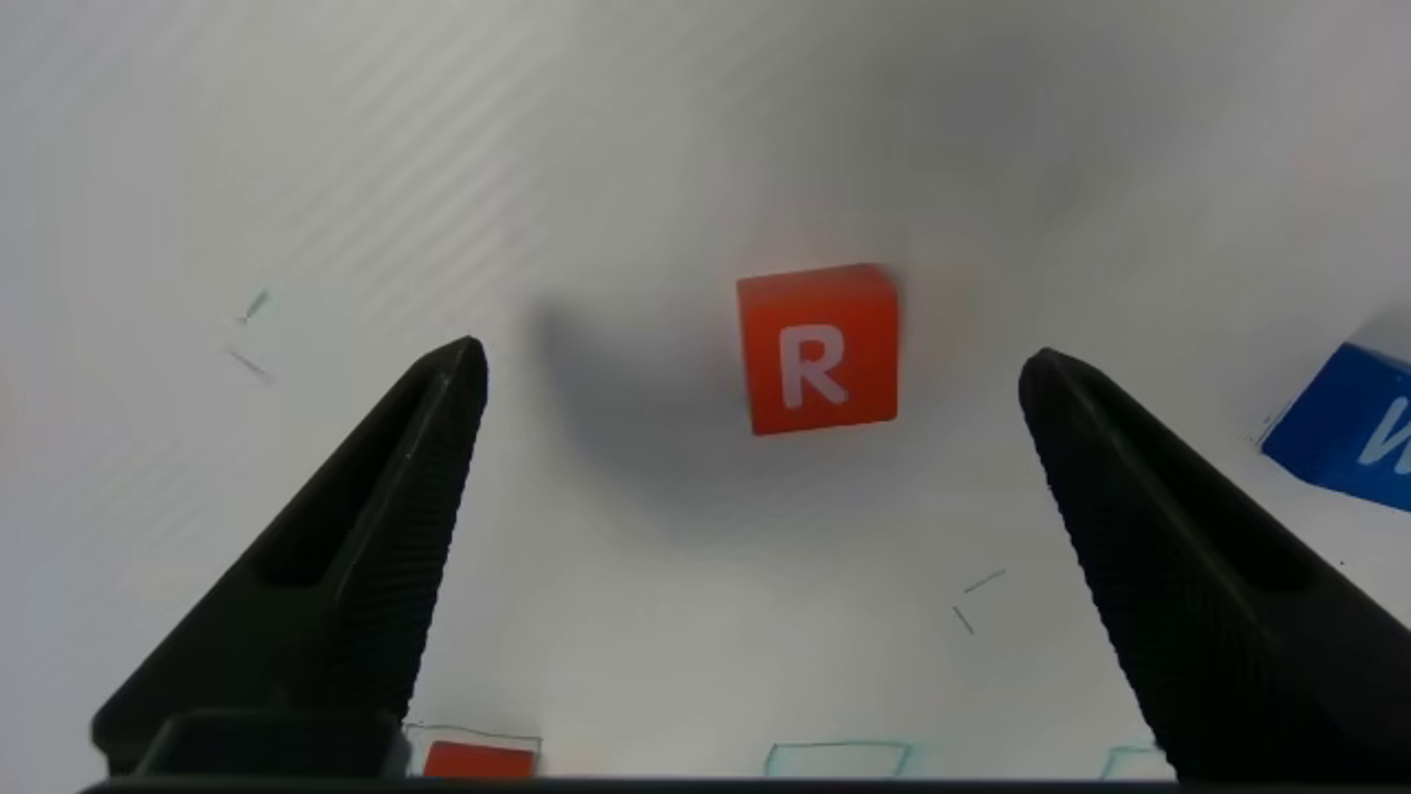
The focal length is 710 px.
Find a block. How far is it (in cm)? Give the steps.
Position in the image: (821, 316)
Endpoints: (743, 357), (899, 339)
Size in the image = sqrt((899 - 743)^2 + (357 - 339)^2) = 157 px
Physical size ≈ 3.0 cm
Distance = focal length * physical size / size in the image = 710 * 3.0 / 157 = 13.6 cm
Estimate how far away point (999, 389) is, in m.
0.16
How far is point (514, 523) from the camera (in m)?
0.17
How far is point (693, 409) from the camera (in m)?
0.16
